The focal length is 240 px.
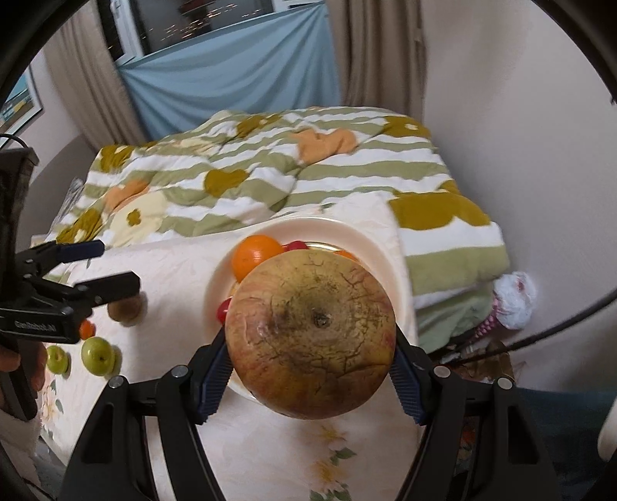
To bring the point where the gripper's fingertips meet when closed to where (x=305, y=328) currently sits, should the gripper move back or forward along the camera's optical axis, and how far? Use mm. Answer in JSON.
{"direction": "back", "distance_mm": 57}

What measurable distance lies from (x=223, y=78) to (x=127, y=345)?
4.703 feet

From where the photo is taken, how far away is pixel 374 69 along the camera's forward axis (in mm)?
860

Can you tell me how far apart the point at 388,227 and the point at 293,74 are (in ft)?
4.222

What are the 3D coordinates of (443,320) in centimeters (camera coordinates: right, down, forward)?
(30.8, 13.1, 46.8)

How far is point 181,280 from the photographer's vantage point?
280 mm

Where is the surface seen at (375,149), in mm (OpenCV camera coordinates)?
(219, -377, 697)

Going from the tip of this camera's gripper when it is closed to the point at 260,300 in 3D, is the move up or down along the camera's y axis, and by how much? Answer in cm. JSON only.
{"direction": "up", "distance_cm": 2.4}

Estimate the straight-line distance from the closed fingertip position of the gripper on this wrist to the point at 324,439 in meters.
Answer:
0.123

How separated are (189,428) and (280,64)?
1.482 meters

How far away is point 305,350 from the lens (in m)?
0.069

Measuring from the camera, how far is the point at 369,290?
0.086 m

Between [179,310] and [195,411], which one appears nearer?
[195,411]

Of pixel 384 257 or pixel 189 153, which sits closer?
pixel 384 257

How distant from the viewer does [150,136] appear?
1208mm

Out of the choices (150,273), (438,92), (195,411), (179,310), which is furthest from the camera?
(438,92)

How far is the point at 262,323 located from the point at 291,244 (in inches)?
7.00

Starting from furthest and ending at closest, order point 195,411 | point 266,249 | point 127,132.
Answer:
point 127,132
point 266,249
point 195,411

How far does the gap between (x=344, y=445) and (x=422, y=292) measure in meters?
0.311

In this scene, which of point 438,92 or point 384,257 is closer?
point 384,257

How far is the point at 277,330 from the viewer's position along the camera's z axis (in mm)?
71

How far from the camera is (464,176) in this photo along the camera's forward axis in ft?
2.394

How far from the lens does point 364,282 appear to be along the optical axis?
8.7 centimetres

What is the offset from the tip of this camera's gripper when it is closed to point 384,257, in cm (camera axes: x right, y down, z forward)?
(7.3, -4.2, 9.4)

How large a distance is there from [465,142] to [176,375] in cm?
100.0

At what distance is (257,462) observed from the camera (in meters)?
0.155

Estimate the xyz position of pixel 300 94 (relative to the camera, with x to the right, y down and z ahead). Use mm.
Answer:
(-51, -991, 1138)
